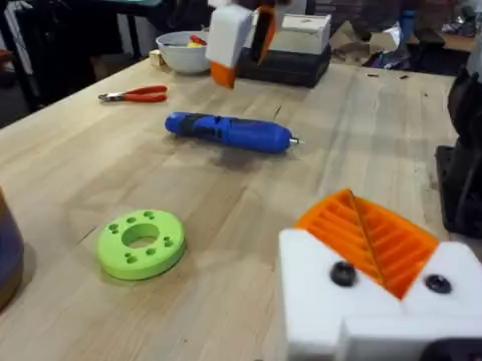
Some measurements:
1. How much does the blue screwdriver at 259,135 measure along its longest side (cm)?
About 21.6 centimeters, I think.
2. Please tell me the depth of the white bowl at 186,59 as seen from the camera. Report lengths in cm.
About 81.2 centimeters.
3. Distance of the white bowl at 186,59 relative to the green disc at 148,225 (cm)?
Approximately 52.7 centimeters.
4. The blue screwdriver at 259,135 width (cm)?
About 4.4 centimeters.
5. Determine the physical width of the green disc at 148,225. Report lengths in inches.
About 3.4 inches, judging by the image.
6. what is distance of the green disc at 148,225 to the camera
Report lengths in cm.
39.7 centimeters from the camera.
